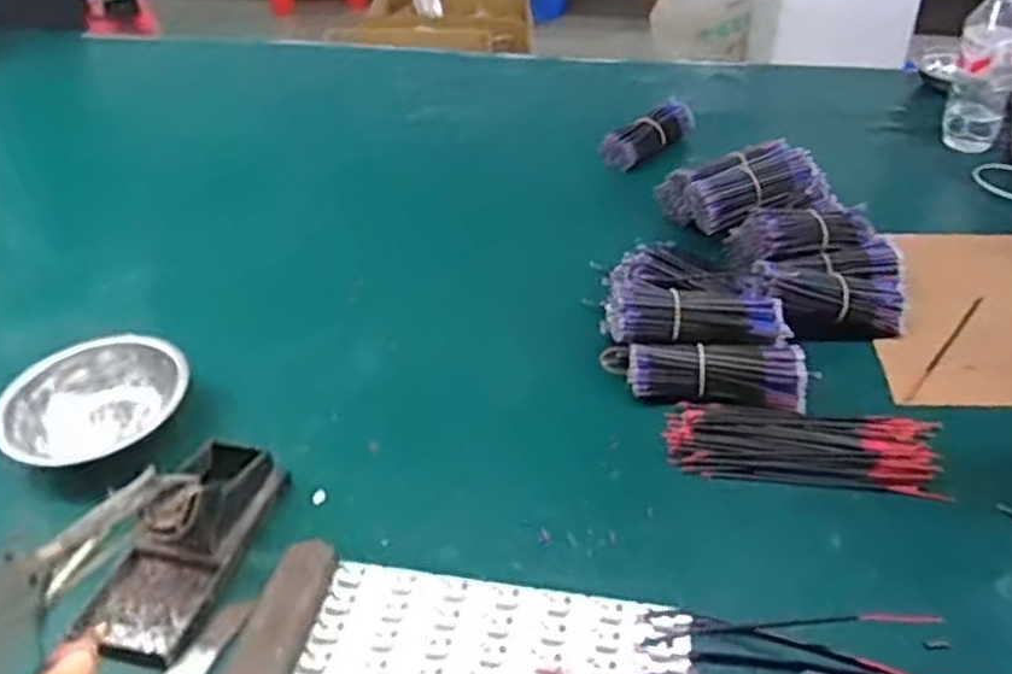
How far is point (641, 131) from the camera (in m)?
1.092
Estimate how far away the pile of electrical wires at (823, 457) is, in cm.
69.2
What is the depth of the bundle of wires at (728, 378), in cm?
73.8
